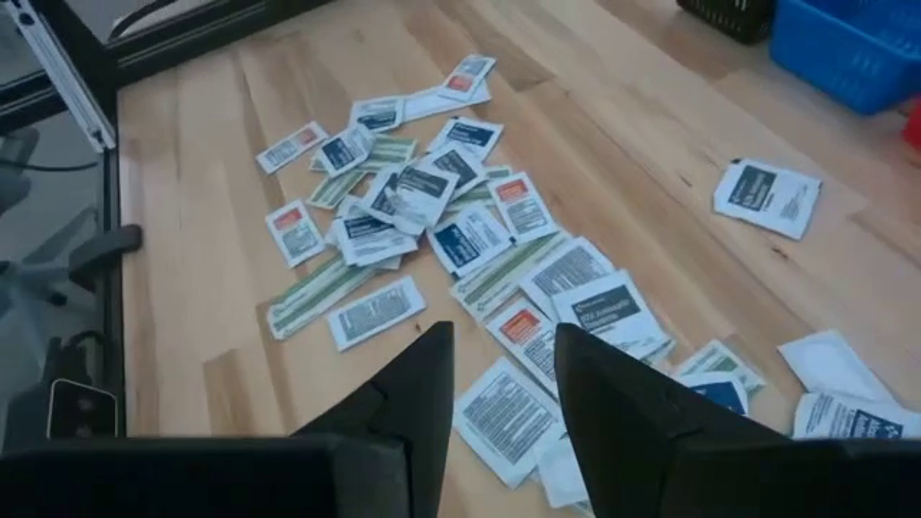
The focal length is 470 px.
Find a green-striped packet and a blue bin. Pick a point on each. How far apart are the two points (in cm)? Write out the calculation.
Green-striped packet: pixel (487, 287), depth ~ 31.1 cm
Blue bin: pixel (845, 43), depth ~ 31.3 cm
Difference in the image plane ~ 29.3 cm
Depth difference = 31.3 - 31.1 = 0.2 cm
Straight-line distance = sqrt(difference in the image plane**2 + depth difference**2) = sqrt(29.3**2 + 0.2**2) = 29.3 cm
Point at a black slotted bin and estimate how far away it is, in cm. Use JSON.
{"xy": [740, 22], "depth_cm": 38.3}
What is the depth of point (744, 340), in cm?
26.4
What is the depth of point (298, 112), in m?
0.45
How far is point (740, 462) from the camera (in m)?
0.05
